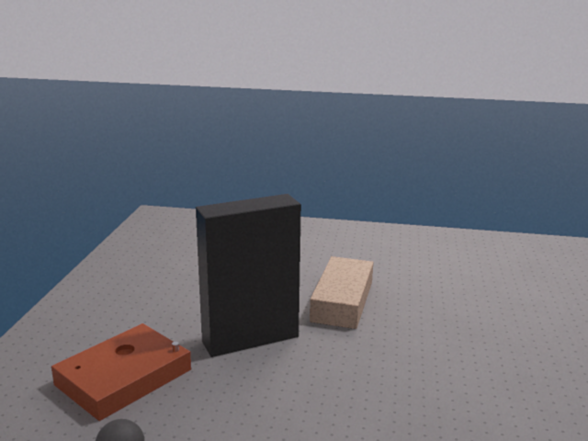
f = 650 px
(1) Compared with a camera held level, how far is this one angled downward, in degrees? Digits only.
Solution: 22
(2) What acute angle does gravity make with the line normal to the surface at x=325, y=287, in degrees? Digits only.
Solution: 0
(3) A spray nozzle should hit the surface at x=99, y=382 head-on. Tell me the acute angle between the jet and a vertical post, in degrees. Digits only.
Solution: 0
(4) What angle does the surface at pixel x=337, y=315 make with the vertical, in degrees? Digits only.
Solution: 0
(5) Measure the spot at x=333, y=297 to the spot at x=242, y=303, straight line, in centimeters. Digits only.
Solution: 11.9
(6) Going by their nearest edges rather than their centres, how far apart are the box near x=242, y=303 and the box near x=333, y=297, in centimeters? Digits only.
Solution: 2.4
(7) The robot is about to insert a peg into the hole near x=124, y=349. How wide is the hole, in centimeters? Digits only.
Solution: 1.9
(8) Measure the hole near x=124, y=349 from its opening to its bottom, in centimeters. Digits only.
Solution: 0.5
